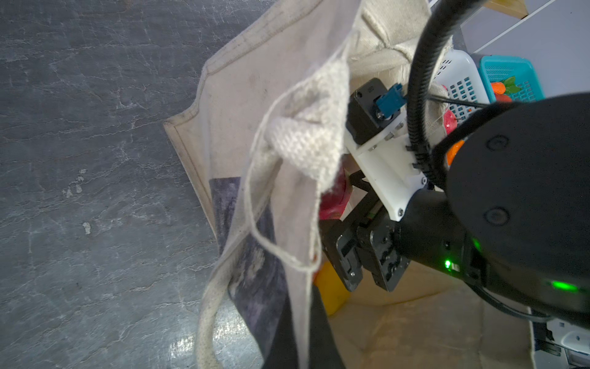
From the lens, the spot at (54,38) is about 28.0 centimeters away.
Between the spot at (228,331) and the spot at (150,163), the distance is 24.9 centimeters.
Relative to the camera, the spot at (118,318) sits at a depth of 25.4 centimeters.
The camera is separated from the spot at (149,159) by 29.5 centimeters.
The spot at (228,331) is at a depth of 29.2 centimeters.
